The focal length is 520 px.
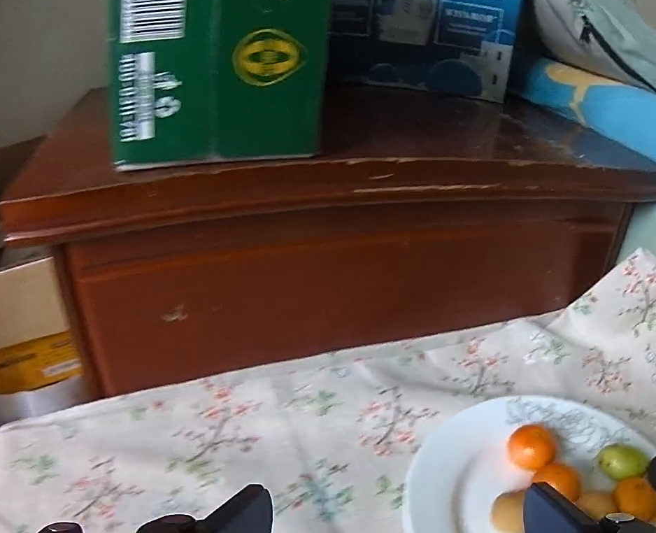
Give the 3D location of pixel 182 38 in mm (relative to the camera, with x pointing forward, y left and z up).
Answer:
(241, 75, 117)

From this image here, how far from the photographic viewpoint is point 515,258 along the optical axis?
39.0 centimetres

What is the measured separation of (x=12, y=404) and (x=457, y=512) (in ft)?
1.40

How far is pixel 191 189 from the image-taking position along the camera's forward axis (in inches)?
10.79

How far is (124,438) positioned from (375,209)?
0.728 feet

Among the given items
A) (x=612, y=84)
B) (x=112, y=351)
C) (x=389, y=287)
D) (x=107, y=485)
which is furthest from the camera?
(x=612, y=84)

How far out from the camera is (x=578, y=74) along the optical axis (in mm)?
491

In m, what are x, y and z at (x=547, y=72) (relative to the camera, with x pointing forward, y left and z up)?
(0.527, -0.236, 0.230)

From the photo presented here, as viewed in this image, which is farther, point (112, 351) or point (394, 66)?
point (394, 66)

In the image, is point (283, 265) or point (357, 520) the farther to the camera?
point (283, 265)

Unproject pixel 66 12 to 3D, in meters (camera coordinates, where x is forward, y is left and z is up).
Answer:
(0.551, 0.338, 0.335)

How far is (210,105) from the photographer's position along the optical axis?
26.1cm

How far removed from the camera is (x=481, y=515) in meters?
0.27

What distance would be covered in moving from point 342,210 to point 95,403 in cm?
21.5

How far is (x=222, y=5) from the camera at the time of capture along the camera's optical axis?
0.24 m

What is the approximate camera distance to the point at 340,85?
51.7 cm

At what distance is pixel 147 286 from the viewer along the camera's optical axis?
30.9 cm

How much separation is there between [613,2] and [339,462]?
0.51m

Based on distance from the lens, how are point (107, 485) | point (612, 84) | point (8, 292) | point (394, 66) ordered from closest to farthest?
1. point (107, 485)
2. point (8, 292)
3. point (612, 84)
4. point (394, 66)

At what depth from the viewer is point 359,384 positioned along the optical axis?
35.9cm

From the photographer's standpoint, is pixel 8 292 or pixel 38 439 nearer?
pixel 38 439

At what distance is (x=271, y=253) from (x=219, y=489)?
14.7 centimetres

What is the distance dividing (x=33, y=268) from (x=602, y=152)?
1.603 ft
